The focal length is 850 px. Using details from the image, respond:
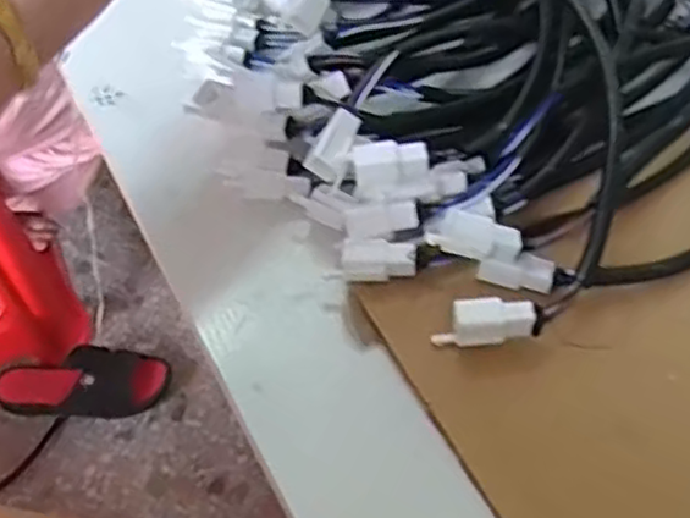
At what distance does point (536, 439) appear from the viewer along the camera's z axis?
312mm

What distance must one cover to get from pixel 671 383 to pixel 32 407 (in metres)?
1.06

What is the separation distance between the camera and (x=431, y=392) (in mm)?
326

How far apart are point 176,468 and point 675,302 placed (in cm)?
92.3

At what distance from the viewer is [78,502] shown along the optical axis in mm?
1123

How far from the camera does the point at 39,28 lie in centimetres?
30.0

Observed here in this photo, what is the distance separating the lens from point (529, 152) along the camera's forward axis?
37.6 centimetres

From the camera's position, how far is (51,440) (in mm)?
1172

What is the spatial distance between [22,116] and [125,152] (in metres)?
0.52

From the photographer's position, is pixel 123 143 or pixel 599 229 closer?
pixel 599 229

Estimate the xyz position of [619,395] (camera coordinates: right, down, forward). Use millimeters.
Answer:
(105, 52, 323)

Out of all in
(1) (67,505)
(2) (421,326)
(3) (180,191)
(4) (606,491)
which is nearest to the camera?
(4) (606,491)

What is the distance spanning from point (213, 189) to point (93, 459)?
868 mm

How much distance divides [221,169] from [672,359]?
21.4 cm

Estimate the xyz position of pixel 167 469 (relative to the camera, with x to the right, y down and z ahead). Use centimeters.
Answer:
(-24.1, 28.7, 115.4)

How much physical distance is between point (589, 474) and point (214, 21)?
11.77 inches

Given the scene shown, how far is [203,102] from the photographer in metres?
0.40

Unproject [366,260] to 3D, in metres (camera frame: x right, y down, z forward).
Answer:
(0.009, 0.001, 0.350)

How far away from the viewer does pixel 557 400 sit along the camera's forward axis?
32.1cm

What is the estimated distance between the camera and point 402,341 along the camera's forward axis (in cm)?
34.1

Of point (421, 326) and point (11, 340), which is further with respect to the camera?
point (11, 340)

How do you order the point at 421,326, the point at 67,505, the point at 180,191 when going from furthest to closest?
the point at 67,505
the point at 180,191
the point at 421,326

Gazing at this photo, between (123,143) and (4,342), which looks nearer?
(123,143)
